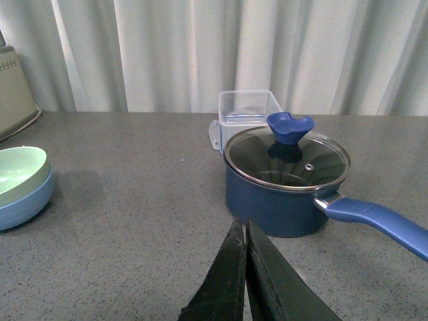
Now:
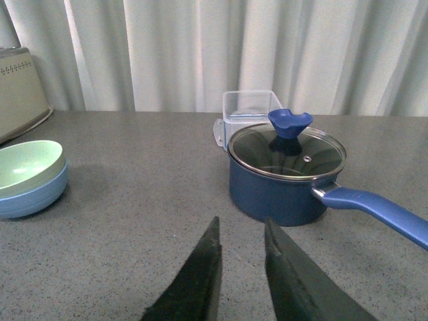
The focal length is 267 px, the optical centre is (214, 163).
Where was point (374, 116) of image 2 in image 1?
[375, 116]
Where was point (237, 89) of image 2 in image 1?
[234, 88]
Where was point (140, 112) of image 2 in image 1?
[132, 113]
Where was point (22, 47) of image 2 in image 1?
[7, 45]
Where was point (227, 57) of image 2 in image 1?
[222, 56]
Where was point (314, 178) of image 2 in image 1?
[317, 188]
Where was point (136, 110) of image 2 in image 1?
[129, 110]
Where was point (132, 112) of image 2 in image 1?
[124, 113]
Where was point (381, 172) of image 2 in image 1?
[384, 176]
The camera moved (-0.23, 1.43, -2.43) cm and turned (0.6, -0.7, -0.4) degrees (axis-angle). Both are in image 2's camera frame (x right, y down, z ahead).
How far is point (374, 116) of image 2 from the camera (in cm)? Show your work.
Match in image 1: (375, 116)
Lens distortion: small
Without the rotation = (375, 116) rotated by (-0.6, 0.7, 0.4) degrees = (380, 120)
Shift in x = 380 − 374 = 6 px, too small to triangulate
Estimated depth ≈ 73.6 cm
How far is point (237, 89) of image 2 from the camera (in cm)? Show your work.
Match in image 1: (234, 88)
Lens distortion: small
Without the rotation = (234, 88) rotated by (-0.6, 0.7, 0.4) degrees = (238, 91)
Shift in y = 91 − 89 = 2 px, too small to triangulate
Estimated depth ≈ 75.0 cm
